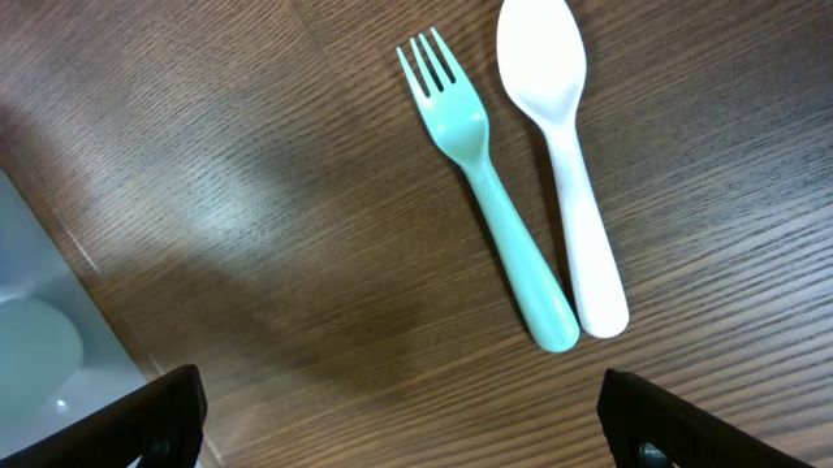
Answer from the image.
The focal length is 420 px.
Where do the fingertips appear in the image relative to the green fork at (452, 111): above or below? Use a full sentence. The fingertips appear below the green fork at (452, 111) in the image.
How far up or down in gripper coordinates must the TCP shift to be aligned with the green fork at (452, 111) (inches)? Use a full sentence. The up/down offset of the green fork at (452, 111) from the tool axis, in the end effector's frame, is 1.7 inches up.
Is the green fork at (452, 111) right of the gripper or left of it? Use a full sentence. For alignment with the green fork at (452, 111), the direction of travel is right.
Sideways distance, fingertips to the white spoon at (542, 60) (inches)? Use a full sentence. To line the gripper up with the white spoon at (542, 60), it needs to move 2.0 inches to the right.
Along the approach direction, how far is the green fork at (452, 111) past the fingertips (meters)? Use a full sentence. Only counting the approach direction, the green fork at (452, 111) is forward of the fingertip plane by 0.113 meters.
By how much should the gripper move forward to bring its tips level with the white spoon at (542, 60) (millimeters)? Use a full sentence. In the gripper's forward direction, the gap from the tips to the white spoon at (542, 60) measures 108 millimeters.
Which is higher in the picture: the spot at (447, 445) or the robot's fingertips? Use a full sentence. The robot's fingertips are higher in the picture.
